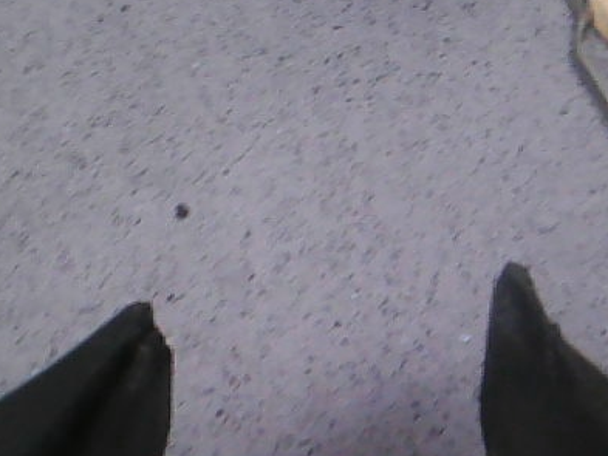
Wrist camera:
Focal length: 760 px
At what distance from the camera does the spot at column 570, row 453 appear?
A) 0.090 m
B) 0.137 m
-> A
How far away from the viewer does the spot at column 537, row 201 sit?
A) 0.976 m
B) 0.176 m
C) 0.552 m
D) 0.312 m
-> D
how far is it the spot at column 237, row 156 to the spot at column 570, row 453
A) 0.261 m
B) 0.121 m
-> A
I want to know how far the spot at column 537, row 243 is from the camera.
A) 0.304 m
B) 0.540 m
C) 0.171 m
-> A
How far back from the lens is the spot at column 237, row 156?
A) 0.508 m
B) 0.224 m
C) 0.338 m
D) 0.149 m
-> C
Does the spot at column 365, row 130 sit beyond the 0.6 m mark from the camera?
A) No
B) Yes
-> A
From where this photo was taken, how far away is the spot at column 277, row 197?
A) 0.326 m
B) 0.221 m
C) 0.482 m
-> A
